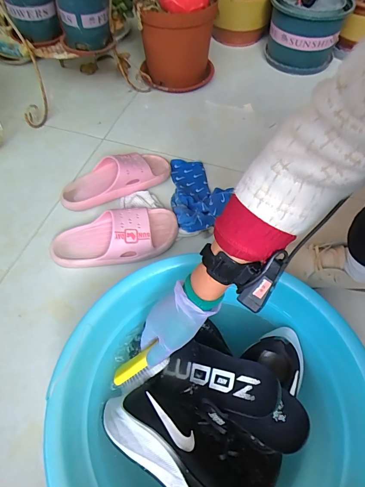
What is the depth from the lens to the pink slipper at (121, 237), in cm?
63.9
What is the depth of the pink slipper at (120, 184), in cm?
73.8
